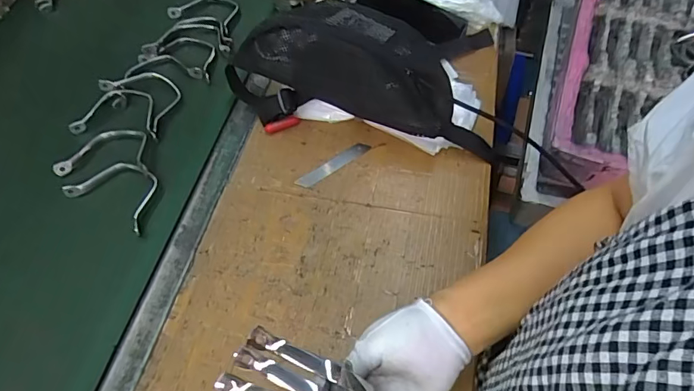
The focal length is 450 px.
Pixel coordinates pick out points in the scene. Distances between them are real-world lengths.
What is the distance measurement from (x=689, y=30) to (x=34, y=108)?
1.065 m

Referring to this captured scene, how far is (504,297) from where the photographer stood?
0.381m

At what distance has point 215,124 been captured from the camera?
0.634 meters

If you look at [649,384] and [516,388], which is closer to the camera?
[649,384]

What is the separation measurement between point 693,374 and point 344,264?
0.345m

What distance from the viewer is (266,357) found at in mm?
321

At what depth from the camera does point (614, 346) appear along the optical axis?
21.4 cm

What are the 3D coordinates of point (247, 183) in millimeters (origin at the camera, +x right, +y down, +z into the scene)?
(-124, -15, 561)

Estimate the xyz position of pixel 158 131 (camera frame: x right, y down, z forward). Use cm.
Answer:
(-25.4, -8.6, 60.6)

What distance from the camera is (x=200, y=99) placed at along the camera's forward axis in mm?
656

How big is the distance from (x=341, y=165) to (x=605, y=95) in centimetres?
49.1

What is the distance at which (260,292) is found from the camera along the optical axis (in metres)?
0.480

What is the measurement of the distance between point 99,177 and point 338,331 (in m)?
0.361

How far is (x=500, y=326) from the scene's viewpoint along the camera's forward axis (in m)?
0.376

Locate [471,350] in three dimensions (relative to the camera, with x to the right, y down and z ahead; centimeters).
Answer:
(10.2, 12.7, 37.0)

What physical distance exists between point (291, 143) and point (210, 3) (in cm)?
34.2

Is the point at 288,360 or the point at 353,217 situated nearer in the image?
the point at 288,360

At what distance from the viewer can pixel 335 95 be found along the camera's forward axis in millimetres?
568

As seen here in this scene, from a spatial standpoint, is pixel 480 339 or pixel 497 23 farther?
pixel 497 23

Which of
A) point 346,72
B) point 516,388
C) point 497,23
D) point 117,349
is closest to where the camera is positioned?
point 516,388

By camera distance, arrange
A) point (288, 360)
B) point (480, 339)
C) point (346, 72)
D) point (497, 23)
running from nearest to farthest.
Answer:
1. point (288, 360)
2. point (480, 339)
3. point (346, 72)
4. point (497, 23)

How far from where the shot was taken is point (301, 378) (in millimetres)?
312

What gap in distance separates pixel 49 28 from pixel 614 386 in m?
0.924
